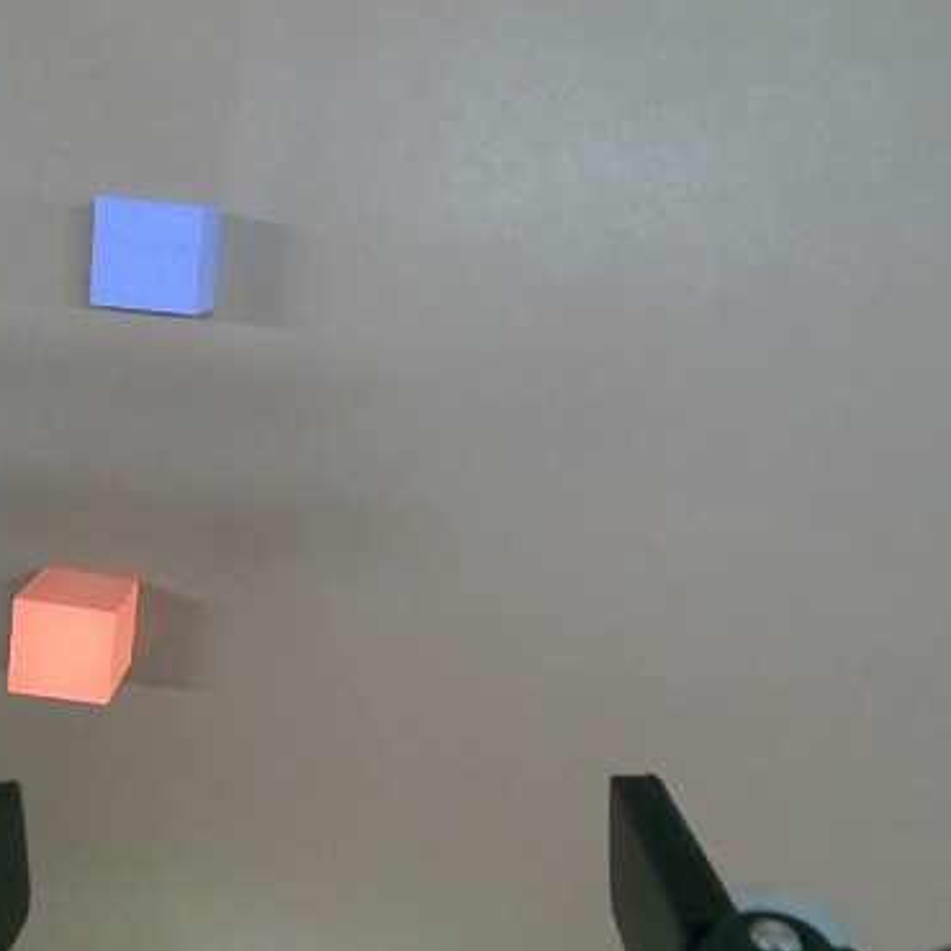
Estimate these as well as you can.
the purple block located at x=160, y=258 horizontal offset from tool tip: Left by 11.0 centimetres.
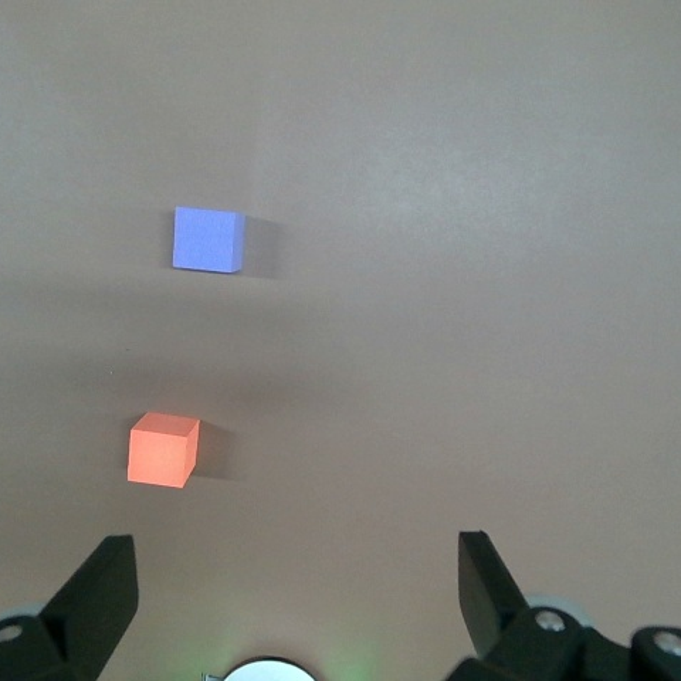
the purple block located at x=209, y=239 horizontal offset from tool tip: Left by 11.1 centimetres.
